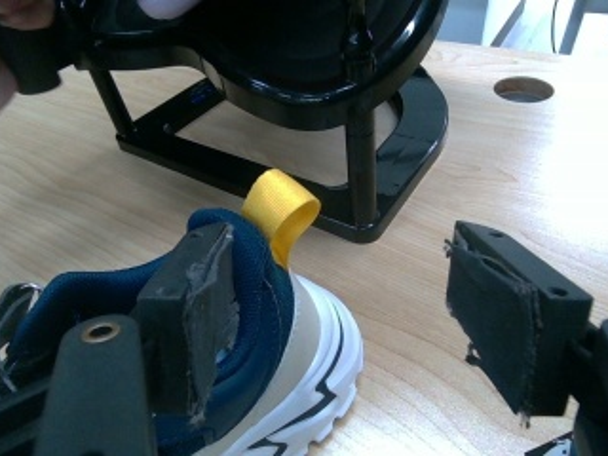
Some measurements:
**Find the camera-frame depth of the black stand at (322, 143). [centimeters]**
Maybe 34.8 centimeters.

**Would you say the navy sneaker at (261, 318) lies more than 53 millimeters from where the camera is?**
yes

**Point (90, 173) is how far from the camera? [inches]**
Roughly 14.3 inches from the viewpoint.

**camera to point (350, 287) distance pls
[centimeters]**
Roughly 24.1 centimeters.

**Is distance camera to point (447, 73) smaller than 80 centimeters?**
yes

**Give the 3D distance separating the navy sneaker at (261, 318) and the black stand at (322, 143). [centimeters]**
Just about 25.3 centimeters.

